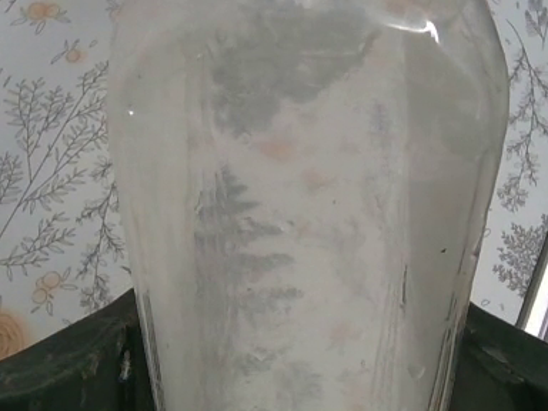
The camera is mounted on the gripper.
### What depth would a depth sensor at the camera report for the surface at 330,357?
86 mm

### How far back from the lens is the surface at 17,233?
321 mm

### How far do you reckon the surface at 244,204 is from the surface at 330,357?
28 mm

